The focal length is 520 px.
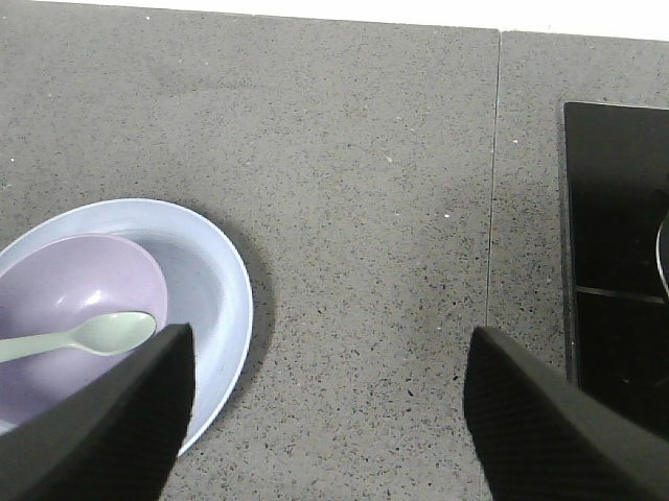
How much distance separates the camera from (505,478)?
0.330 ft

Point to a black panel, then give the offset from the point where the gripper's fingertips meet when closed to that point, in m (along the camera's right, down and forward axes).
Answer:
(617, 261), offset (0.215, -0.012, 0.276)

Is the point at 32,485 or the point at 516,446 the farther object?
the point at 516,446

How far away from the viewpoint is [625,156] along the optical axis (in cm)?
45.1

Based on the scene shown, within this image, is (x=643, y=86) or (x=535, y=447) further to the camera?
(x=643, y=86)

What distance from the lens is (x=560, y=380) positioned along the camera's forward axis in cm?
9.4

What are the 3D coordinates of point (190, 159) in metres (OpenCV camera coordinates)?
(-0.135, -0.074, 0.486)

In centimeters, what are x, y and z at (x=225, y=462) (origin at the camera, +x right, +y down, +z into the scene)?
(-7.0, 14.5, 33.4)

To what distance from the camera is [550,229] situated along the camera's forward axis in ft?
1.37

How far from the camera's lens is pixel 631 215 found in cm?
41.8

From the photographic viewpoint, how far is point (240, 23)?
0.60 m

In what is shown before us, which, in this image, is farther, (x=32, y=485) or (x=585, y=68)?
(x=585, y=68)

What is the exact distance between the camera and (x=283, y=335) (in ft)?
1.25

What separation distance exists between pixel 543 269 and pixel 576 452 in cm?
34.8

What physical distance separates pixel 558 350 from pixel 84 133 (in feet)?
1.54

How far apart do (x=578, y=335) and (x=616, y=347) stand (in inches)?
0.97

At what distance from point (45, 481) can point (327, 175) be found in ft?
1.36

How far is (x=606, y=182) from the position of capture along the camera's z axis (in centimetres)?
43.7
